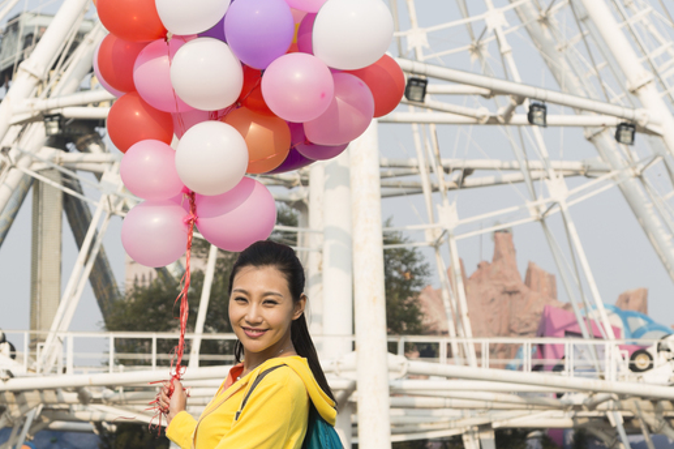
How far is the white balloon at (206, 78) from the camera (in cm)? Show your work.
Edges: (206, 37), (206, 111)
Actual size ≈ 27.6 cm
Size in pixels = 111 - 37 = 74 px
Focal length ≈ 1600 px
Distance from the camera = focal length · actual size / size in pixels = 1600 · 27.6 / 74 = 596.8 cm
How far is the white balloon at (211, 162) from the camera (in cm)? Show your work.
Edges: (211, 120), (211, 195)
Actual size ≈ 28.5 cm
Size in pixels = 195 - 120 = 75 px
Distance from the camera = focal length · actual size / size in pixels = 1600 · 28.5 / 75 = 608.0 cm
